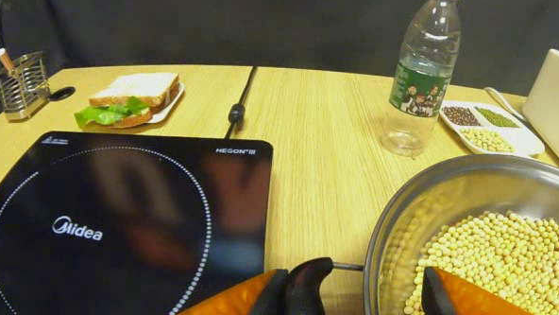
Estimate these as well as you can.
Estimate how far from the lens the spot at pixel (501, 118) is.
35 cm

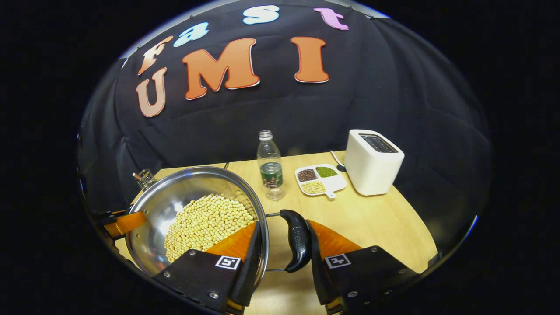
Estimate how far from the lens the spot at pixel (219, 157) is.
69 cm

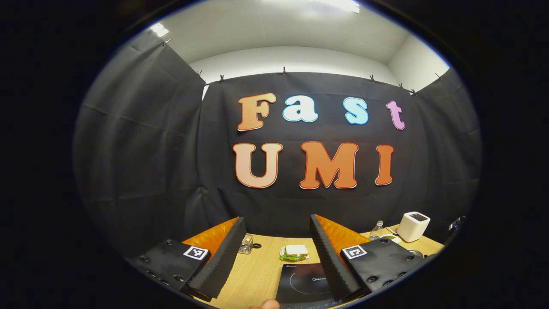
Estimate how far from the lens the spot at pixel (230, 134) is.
91 cm

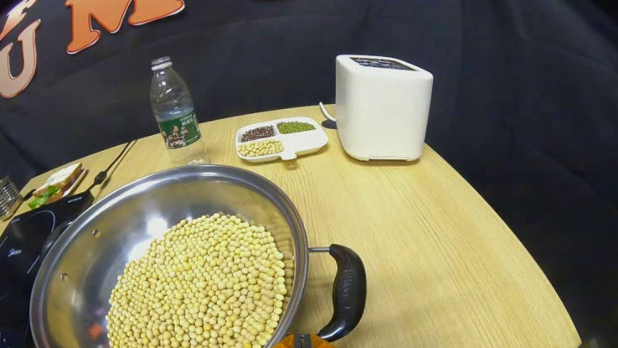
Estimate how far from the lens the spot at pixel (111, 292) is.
20 cm

